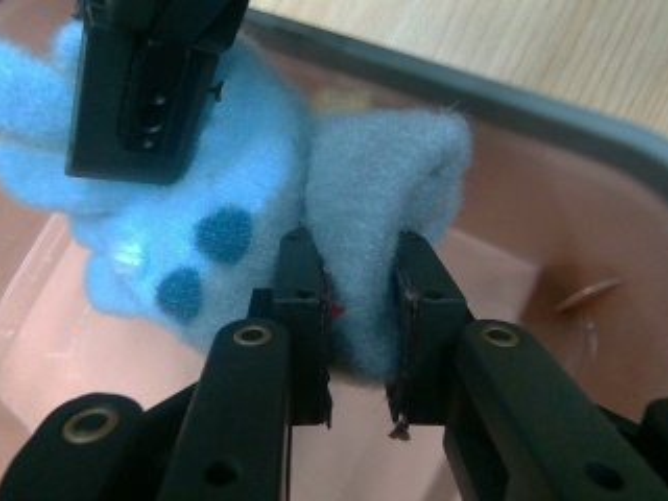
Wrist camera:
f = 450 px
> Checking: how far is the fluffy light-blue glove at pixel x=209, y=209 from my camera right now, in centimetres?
Its depth is about 9.1 centimetres.
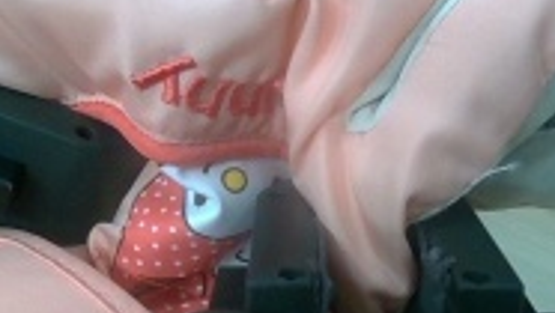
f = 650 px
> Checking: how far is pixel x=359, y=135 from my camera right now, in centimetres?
Its depth is about 9.0 centimetres.
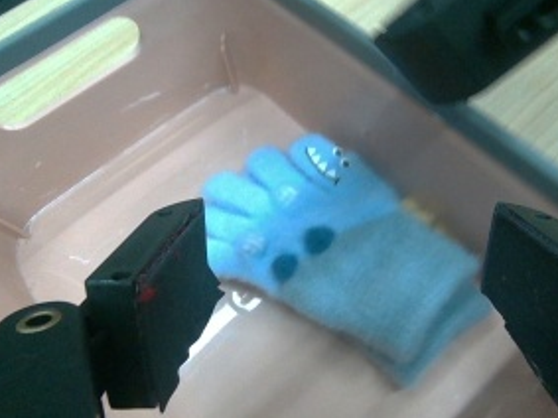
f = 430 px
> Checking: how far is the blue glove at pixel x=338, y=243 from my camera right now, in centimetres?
Its depth is about 18.4 centimetres.
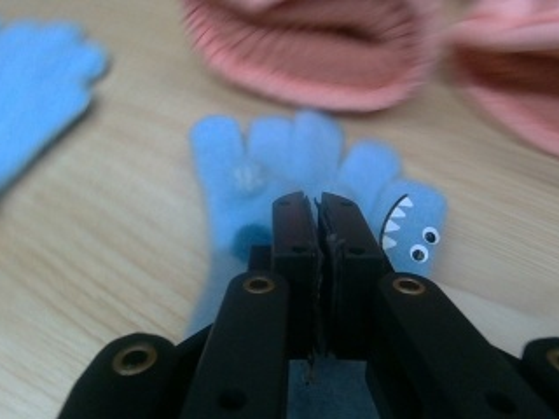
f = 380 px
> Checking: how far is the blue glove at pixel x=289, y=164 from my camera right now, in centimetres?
Its depth is about 12.3 centimetres.
